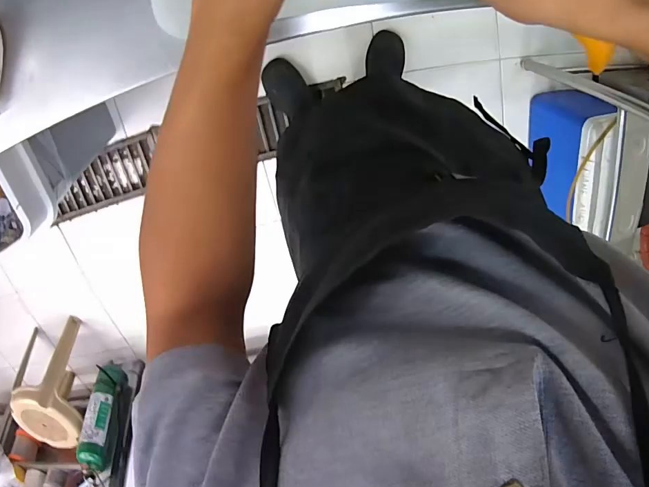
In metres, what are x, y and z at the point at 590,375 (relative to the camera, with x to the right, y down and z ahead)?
(0.106, 0.054, 0.140)

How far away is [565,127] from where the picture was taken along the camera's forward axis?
1.137 meters

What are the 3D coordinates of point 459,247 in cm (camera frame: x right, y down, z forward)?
(8.3, 0.3, 25.1)

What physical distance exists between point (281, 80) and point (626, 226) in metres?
1.209

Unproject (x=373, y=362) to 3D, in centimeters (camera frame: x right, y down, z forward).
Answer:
(2.4, 5.9, 20.3)

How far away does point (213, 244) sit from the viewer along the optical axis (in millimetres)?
243

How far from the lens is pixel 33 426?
1.274 m

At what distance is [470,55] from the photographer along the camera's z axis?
1.170 m

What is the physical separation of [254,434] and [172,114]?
178mm

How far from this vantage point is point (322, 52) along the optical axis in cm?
112.7

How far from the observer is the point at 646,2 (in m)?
0.138

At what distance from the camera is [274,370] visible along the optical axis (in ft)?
0.773

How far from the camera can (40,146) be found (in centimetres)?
75.0

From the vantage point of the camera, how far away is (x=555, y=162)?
119.7cm
